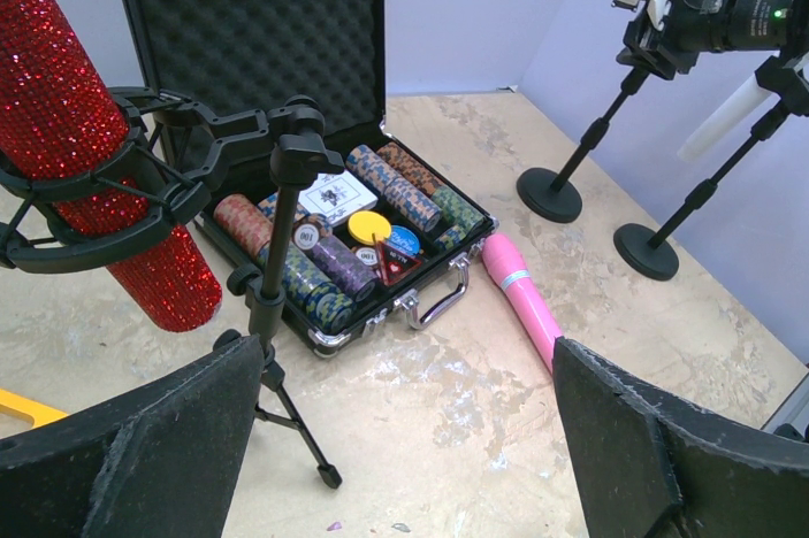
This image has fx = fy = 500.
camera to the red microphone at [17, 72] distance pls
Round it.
14 cm.
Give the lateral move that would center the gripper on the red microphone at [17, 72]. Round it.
11 cm to the left.
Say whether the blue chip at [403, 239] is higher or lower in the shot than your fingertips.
Higher.
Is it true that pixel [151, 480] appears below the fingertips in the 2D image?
Yes.
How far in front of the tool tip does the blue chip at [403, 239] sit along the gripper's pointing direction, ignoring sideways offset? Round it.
33 cm.
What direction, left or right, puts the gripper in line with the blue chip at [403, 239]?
Left.
